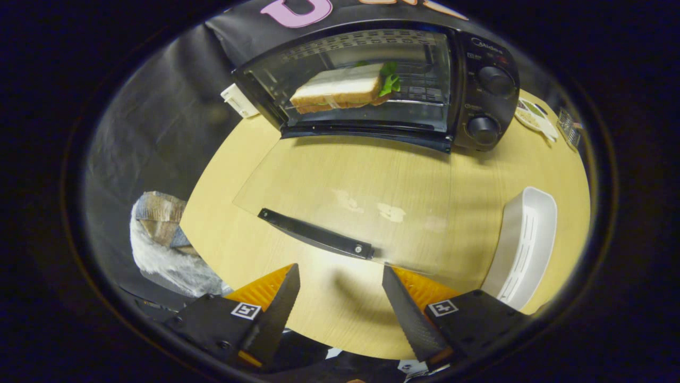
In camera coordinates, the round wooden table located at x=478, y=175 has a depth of 18 centimeters.
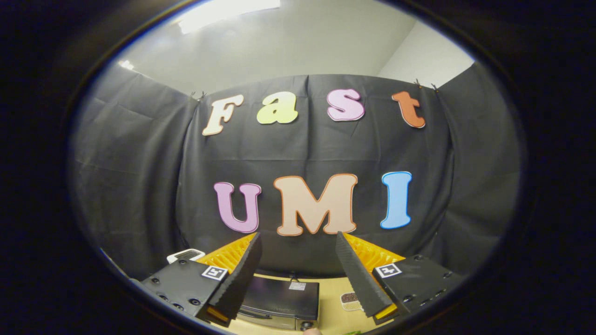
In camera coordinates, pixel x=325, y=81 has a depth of 72 centimeters.
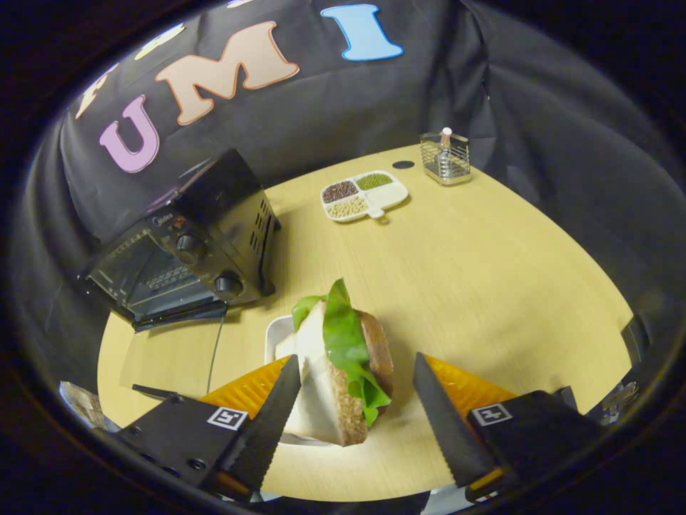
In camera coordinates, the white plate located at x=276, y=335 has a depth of 23 centimeters.
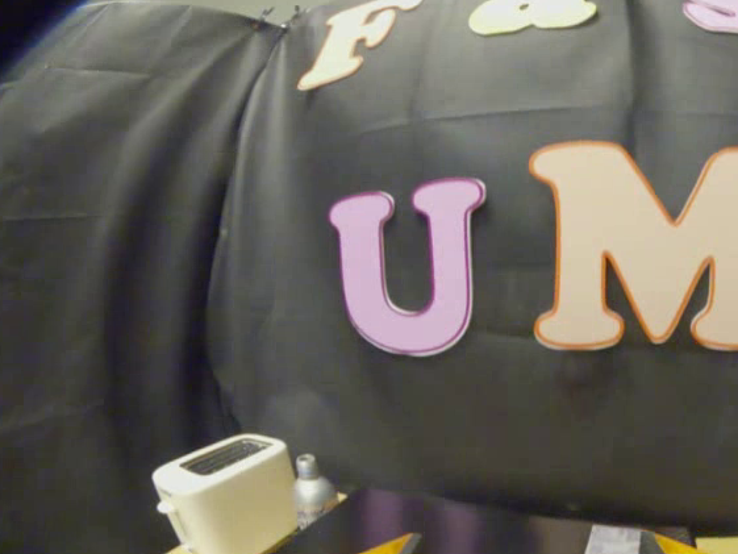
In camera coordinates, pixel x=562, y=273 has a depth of 53 centimeters.
